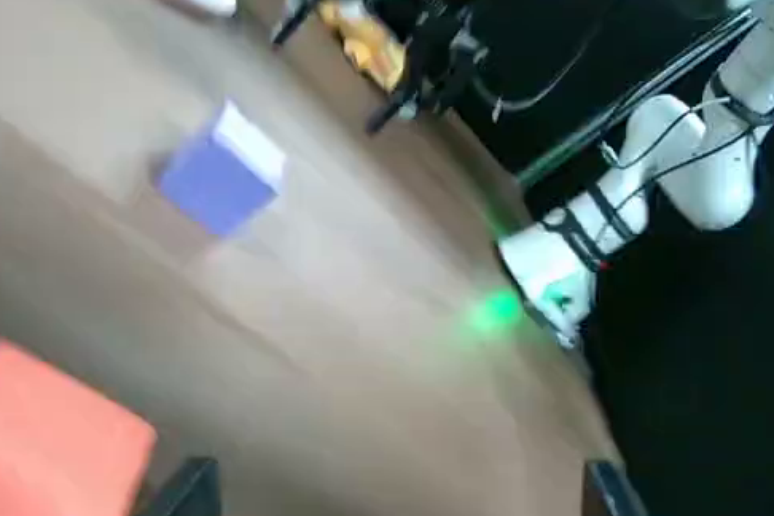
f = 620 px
Relative to my fingers, the orange block at <37, 462> is on my left.
The off-center distance of the purple block at <223, 175> from the gripper centerline is 14.3 centimeters left.
Measured along the approach axis, the fingertips are short of the orange block at <37, 462> by 3.7 centimeters.
